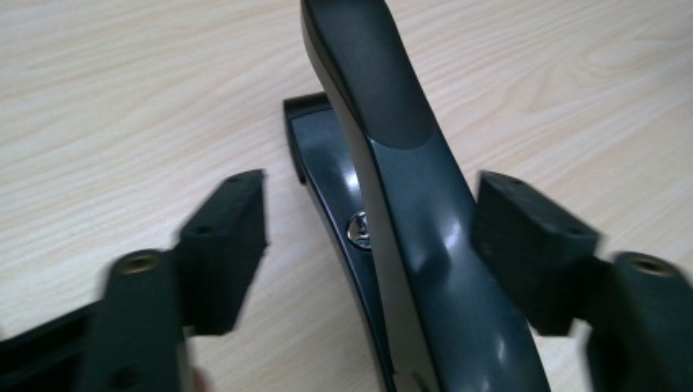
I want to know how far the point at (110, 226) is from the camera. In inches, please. roughly 7 inches
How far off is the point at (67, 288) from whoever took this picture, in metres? roughly 0.17 metres
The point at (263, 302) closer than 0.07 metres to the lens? no
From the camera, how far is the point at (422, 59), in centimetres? roughly 27 centimetres
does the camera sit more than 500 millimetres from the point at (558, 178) no
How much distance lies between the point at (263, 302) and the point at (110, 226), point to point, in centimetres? roughly 9 centimetres
